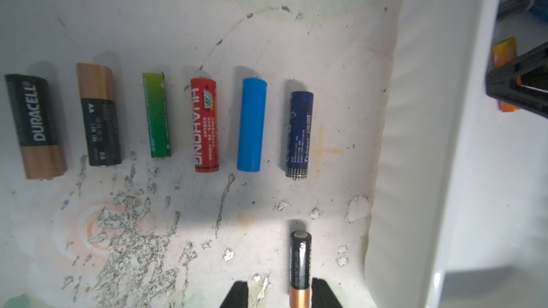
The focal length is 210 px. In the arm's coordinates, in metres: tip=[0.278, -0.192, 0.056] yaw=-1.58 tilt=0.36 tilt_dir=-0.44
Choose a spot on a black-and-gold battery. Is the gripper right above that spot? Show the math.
Black-and-gold battery: pixel (299, 236)
Where the gripper would land: (270, 234)
Error right in the picture: about 0.018 m
Error up in the picture: about 0.001 m
Picture right, in the arm's axes = (cos(yaw), sin(yaw)) = (cos(-1.58), sin(-1.58)) = (-0.009, -1.000)
Picture up, in the arm's axes = (-sin(yaw), cos(yaw)) = (1.000, -0.009)
Move = error right * picture right + error up * picture up = 0.018 * (-0.009, -1.000) + 0.001 * (1.000, -0.009) = (0.001, -0.018) m
Target = tip + move = (0.278, -0.192) + (0.001, -0.018) = (0.279, -0.210) m
Distance to move = sqrt(0.001^2 + (-0.018)^2) = 0.018 m
Lined up (within 0.02 m)? 0.018 < 0.02, so yes
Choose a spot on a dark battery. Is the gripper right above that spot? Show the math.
Dark battery: pixel (301, 97)
Where the gripper would land: (270, 234)
Error right in the picture: about 0.017 m
Error up in the picture: about 0.081 m
Picture right, in the arm's axes = (cos(yaw), sin(yaw)) = (cos(-1.58), sin(-1.58)) = (-0.009, -1.000)
Picture up, in the arm's axes = (-sin(yaw), cos(yaw)) = (1.000, -0.009)
Move = error right * picture right + error up * picture up = 0.017 * (-0.009, -1.000) + 0.081 * (1.000, -0.009) = (0.081, -0.018) m
Target = tip + move = (0.278, -0.192) + (0.081, -0.018) = (0.359, -0.210) m
Distance to move = sqrt(0.081^2 + (-0.018)^2) = 0.083 m
Lined up (within 0.02 m)? 0.083 >= 0.02, so no
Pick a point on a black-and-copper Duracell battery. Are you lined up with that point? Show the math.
Black-and-copper Duracell battery: pixel (95, 76)
Where the gripper would land: (270, 234)
Error right in the picture: about -0.087 m
Error up in the picture: about 0.089 m
Picture right, in the arm's axes = (cos(yaw), sin(yaw)) = (cos(-1.58), sin(-1.58)) = (-0.009, -1.000)
Picture up, in the arm's axes = (-sin(yaw), cos(yaw)) = (1.000, -0.009)
Move = error right * picture right + error up * picture up = -0.087 * (-0.009, -1.000) + 0.089 * (1.000, -0.009) = (0.090, 0.086) m
Target = tip + move = (0.278, -0.192) + (0.090, 0.086) = (0.368, -0.106) m
Distance to move = sqrt(0.090^2 + 0.086^2) = 0.124 m
Lined up (within 0.02 m)? 0.124 >= 0.02, so no
